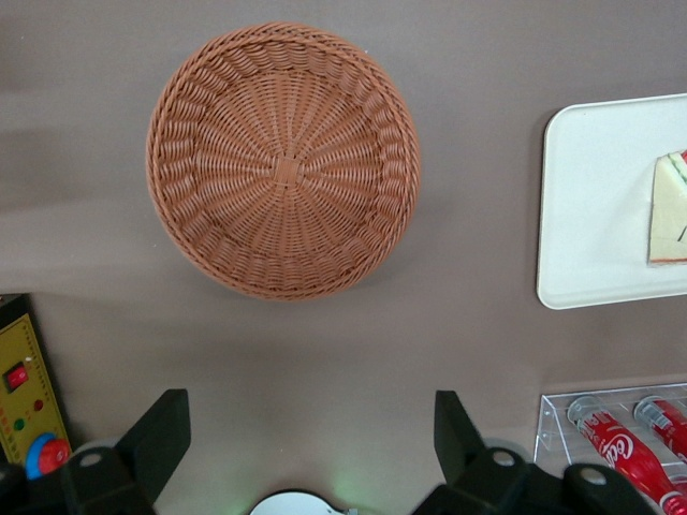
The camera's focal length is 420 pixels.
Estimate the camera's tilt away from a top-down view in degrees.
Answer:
18
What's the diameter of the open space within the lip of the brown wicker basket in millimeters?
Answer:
272
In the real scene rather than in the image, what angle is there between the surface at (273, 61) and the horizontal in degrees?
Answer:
59
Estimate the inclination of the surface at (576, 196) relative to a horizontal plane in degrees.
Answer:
0
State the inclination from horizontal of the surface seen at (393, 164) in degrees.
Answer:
63
